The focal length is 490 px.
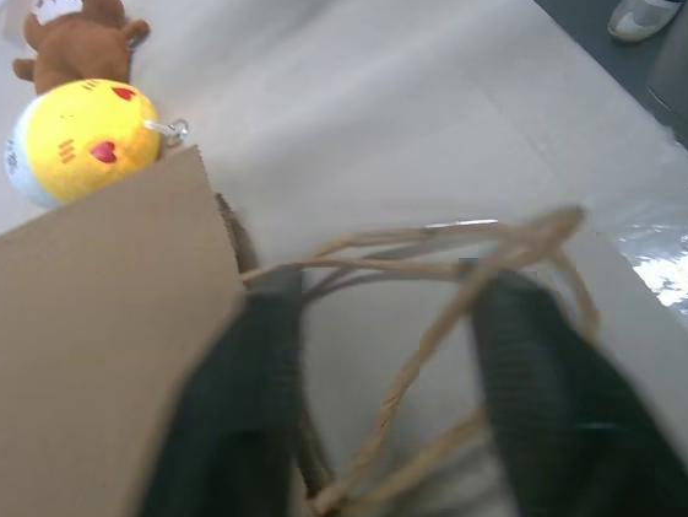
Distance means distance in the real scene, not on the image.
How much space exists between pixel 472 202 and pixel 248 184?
10.4cm

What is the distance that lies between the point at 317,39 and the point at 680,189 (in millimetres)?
166

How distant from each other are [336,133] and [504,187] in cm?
7.6

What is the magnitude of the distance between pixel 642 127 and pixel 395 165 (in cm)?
7.6

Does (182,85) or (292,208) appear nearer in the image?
(292,208)

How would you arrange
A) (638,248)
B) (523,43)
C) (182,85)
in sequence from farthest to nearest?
(182,85)
(523,43)
(638,248)

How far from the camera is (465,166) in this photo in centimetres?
15.7

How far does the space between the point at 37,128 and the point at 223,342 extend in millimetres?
208

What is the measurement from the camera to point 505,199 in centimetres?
14.5

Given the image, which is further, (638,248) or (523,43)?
(523,43)

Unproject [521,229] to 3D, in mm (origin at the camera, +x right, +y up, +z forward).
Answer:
(51, 8, 137)

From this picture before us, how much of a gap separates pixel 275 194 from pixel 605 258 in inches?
4.93

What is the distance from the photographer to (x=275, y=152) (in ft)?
0.690

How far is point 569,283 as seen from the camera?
0.125 metres

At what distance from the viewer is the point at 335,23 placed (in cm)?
22.1

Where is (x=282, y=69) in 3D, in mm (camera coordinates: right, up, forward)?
(-30, 91, 230)

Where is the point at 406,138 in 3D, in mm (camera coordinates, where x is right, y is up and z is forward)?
(23, 44, 174)

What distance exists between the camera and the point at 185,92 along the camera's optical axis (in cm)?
27.1

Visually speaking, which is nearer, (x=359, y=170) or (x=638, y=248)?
(x=638, y=248)

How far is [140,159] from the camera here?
238 millimetres

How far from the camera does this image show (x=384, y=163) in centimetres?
17.5

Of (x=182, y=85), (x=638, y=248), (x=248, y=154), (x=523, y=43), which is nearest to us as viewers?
(x=638, y=248)

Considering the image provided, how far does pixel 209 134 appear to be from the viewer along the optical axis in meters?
0.243
